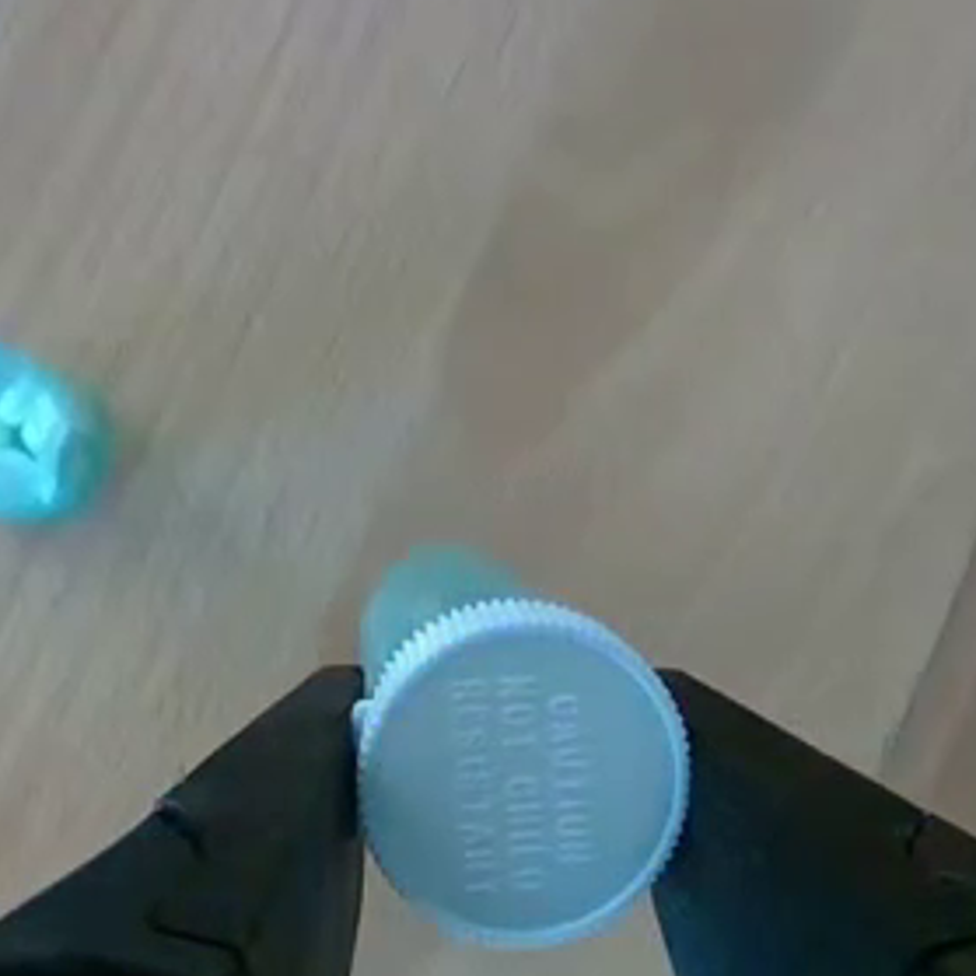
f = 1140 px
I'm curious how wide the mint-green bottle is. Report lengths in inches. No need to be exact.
1
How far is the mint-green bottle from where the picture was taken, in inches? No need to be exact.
3
